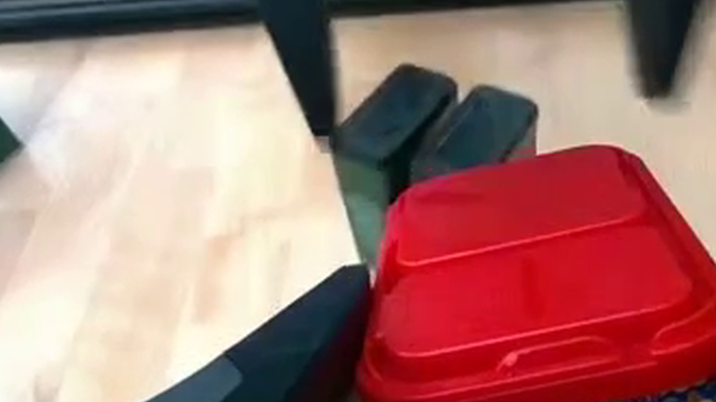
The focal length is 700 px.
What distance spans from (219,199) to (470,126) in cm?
16.1

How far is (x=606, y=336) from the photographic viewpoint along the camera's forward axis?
0.076 metres

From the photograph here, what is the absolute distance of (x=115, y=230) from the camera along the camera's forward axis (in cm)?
38.1

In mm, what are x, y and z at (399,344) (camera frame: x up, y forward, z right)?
(-17, 83, 5)

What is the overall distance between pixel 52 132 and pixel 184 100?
78 mm

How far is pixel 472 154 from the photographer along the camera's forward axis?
26.4cm

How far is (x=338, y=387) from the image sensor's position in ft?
0.272

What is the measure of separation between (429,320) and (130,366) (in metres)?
0.269

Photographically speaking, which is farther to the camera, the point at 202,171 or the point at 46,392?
the point at 202,171

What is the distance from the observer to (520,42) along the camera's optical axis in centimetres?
43.1

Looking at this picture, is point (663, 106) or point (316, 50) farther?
point (663, 106)

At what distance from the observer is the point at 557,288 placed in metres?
0.084

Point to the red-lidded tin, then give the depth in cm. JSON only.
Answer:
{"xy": [548, 364], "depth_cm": 7.7}

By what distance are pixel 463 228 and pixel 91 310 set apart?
287mm

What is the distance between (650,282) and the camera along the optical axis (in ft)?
0.263

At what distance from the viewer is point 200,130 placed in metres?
0.422

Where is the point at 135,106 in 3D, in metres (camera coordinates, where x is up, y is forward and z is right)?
(0.057, 0.446, -0.133)

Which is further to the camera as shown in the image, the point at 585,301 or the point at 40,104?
the point at 40,104
